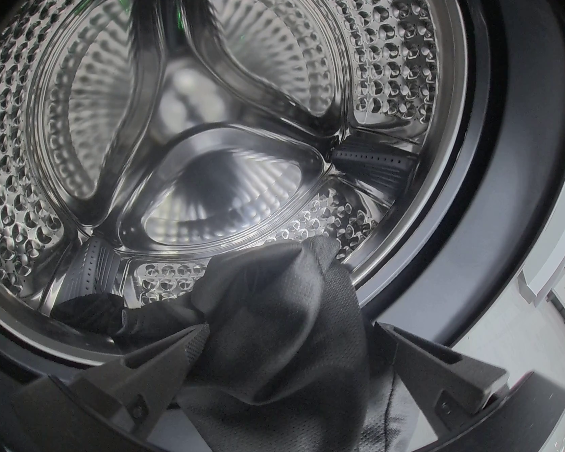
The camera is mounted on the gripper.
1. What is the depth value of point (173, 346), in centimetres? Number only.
6.3
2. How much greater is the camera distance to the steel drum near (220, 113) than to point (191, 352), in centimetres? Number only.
13.2
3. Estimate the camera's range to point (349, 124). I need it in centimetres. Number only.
27.9
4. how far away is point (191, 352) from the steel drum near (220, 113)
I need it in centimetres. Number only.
25.2
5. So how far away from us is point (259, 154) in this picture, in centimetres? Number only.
26.2
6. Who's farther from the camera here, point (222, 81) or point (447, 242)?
point (222, 81)
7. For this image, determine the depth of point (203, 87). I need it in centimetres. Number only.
17.4
